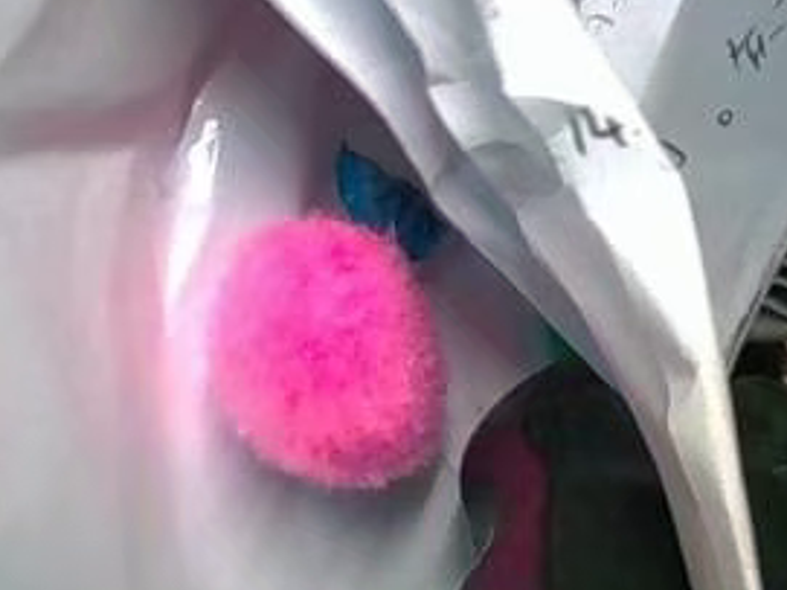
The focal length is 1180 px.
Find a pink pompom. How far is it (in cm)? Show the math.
Location: (326, 350)
Endpoints: (323, 216), (323, 486)
Span in pixels = 486 − 216 = 270 px
Real span ≈ 2.3 cm
Depth = focal length × real span / span in pixels = 1180 × 2.3 / 270 = 10.1 cm
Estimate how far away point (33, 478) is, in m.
0.097
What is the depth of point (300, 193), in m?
0.109
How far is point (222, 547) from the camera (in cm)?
10.6
